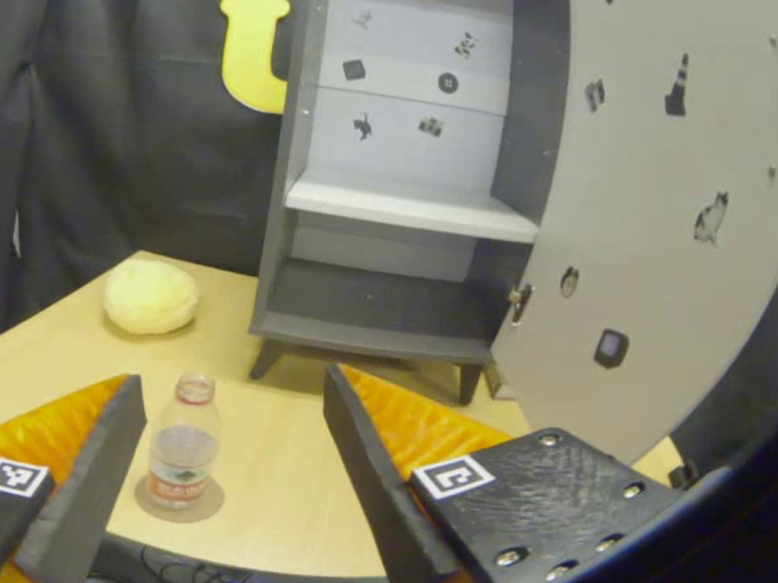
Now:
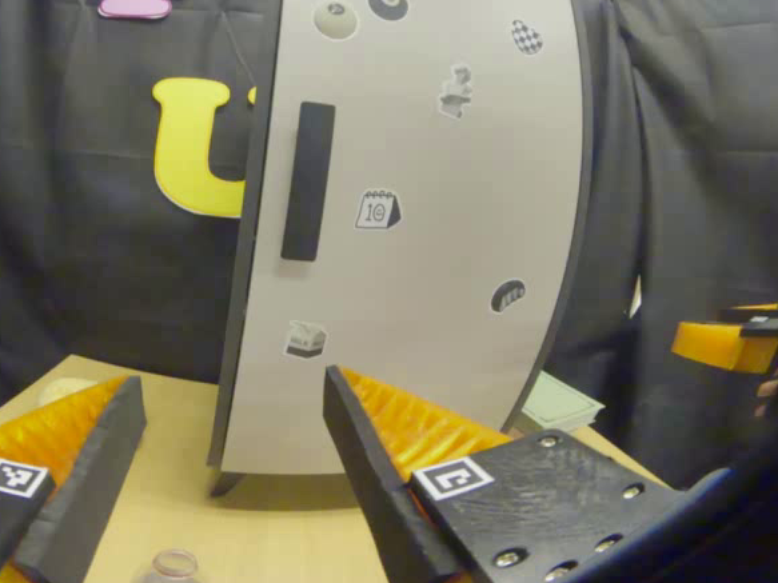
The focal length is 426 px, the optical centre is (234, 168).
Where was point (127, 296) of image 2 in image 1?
[195, 188]
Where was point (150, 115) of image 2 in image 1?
[218, 26]
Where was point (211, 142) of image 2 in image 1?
[273, 48]
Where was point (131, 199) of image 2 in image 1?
[202, 99]
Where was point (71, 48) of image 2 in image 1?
out of view
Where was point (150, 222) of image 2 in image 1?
[218, 119]
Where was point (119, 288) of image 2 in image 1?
[188, 181]
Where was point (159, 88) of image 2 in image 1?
[226, 3]
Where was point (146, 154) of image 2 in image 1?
[215, 59]
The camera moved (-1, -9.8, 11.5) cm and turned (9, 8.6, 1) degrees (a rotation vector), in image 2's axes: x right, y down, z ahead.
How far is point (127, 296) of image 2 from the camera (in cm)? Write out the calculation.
Match in image 1: (195, 188)
Lens distortion: too large to triangulate
Estimated depth ≈ 86.6 cm
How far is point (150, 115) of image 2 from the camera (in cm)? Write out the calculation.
Match in image 1: (218, 26)
Lens distortion: too large to triangulate
Estimated depth ≈ 90.2 cm
